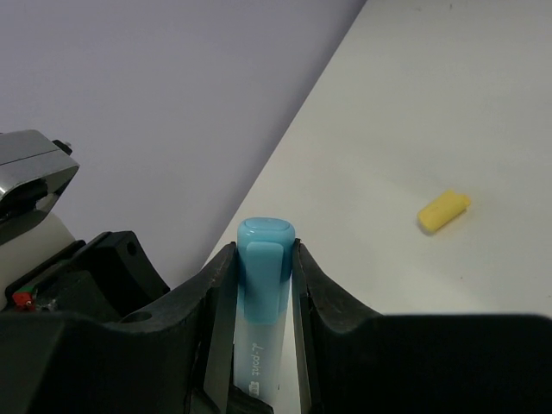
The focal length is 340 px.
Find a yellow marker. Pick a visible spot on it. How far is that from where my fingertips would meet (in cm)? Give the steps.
Where the fingertips would meet: at (265, 253), depth ≈ 14.9 cm
Yellow marker: at (449, 204), depth ≈ 29.8 cm
Ahead = object depth - fingertip depth = 29.8 - 14.9 = 14.9 cm
Right of the fingertips ≈ 15.6 cm
Down from the fingertips ≈ -2.3 cm
Straight-line distance = √(ahead² + right² + down²) = √(14.9² + 15.6² + (-2.3)²) = 21.7 cm
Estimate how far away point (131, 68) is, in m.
0.46
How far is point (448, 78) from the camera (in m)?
0.37
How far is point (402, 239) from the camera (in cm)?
33.0
